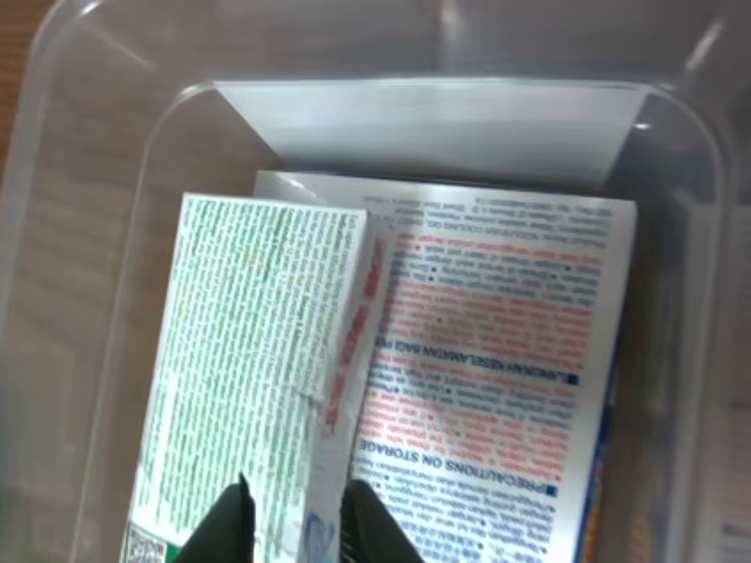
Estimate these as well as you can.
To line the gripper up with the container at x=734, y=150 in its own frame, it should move 0.12 meters right and 0.05 meters up.
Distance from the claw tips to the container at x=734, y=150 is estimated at 0.15 meters.
